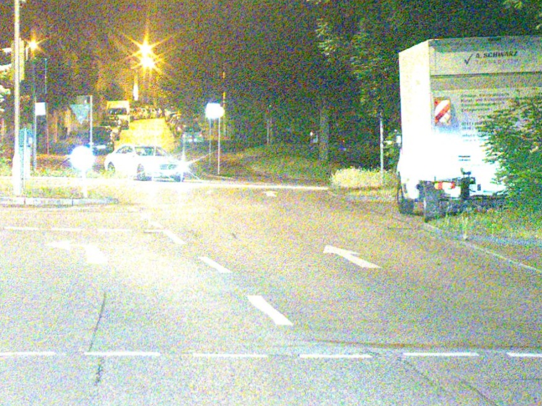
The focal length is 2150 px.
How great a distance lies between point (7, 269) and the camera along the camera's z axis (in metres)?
22.8

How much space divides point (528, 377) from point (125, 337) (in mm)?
3532

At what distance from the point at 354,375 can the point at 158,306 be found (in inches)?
203

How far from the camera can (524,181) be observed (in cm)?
3488

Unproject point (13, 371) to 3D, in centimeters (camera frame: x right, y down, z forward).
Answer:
(-163, 106, 1357)

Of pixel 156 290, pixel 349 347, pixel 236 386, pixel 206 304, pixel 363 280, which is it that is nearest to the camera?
pixel 236 386

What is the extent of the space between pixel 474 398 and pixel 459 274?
425 inches

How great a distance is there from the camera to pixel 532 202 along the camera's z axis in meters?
32.9

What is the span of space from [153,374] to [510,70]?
22191 millimetres

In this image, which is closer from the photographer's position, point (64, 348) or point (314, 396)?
point (314, 396)

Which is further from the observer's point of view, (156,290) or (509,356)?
(156,290)

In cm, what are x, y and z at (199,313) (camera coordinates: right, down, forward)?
(-59, 92, 1802)

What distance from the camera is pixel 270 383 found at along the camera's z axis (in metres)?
13.1

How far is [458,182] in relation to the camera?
37.0m

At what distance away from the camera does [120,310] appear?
18.2 meters

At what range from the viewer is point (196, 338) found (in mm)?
15903

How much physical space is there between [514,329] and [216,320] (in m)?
2.38

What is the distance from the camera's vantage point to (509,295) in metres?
20.5

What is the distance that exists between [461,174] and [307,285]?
14312 mm

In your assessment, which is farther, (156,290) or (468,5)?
(468,5)

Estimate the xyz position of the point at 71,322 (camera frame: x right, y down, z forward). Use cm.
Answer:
(-157, 94, 1696)

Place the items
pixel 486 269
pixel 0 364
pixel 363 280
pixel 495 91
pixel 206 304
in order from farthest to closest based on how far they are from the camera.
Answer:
pixel 495 91 > pixel 486 269 > pixel 363 280 > pixel 206 304 > pixel 0 364

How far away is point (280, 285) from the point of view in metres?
20.9
